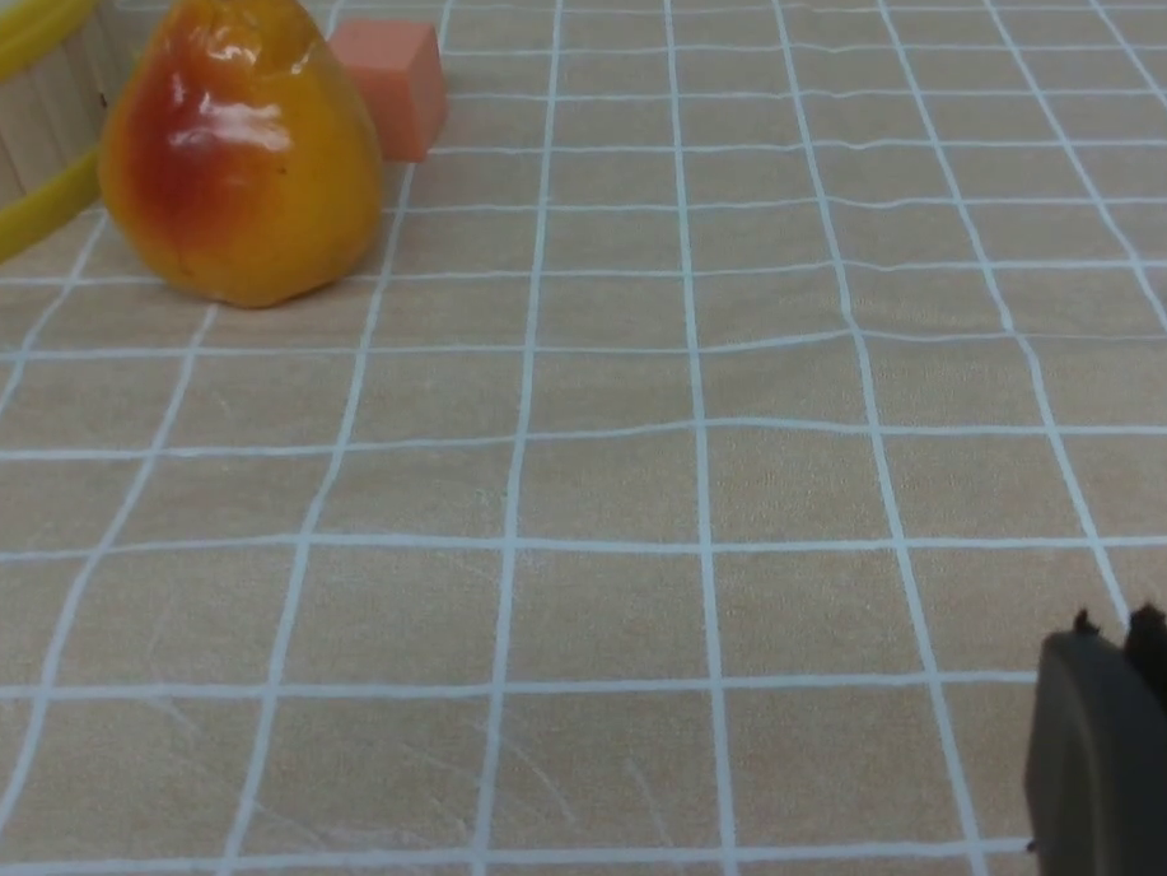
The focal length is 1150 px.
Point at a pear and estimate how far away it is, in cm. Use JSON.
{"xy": [241, 167], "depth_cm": 31.4}
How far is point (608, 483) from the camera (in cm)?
30.0
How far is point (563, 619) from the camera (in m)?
0.268
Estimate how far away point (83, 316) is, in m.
0.351
